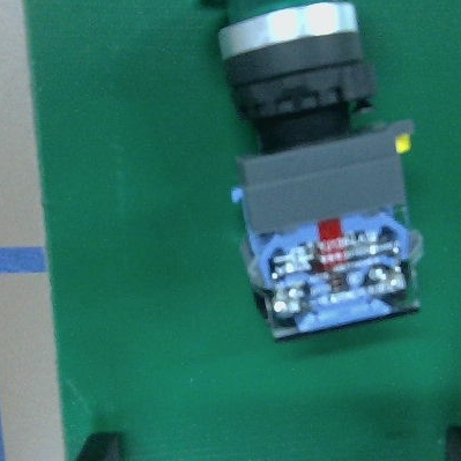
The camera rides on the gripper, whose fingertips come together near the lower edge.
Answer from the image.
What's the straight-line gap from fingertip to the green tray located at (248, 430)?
2.0 centimetres
